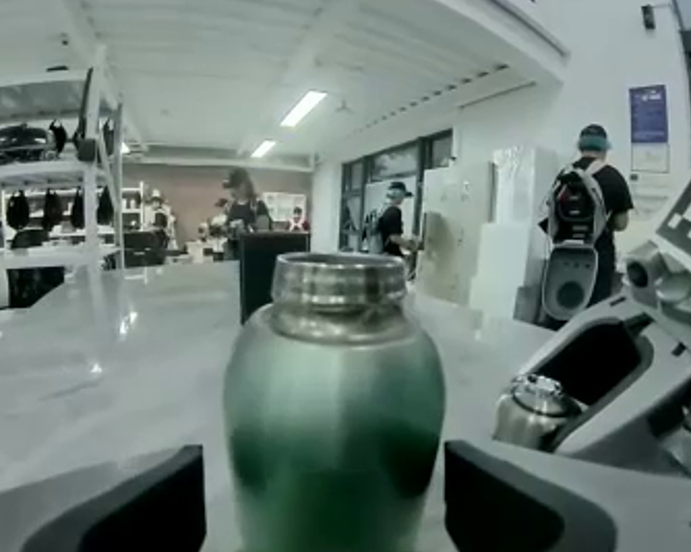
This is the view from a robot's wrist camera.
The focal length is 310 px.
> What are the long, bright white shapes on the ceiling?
They are ceiling lights.
> Next, the distance between the cup at (336,439) and the point at (154,348).
0.29 meters.
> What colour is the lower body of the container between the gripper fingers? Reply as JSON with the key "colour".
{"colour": "green"}
> Compute the depth of the cup at (336,439) in camera coordinates.
0.09 meters.
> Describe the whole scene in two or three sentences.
A bottle-shaped container stands on a glossy pale surface between two dark gripper fingers. Behind it is a bright, white-walled room with shelving on the left and several people wearing caps. Some of them carry backpack-like gear, and there are long lights on the ceiling.
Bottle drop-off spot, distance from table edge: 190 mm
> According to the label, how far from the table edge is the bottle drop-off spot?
190 mm
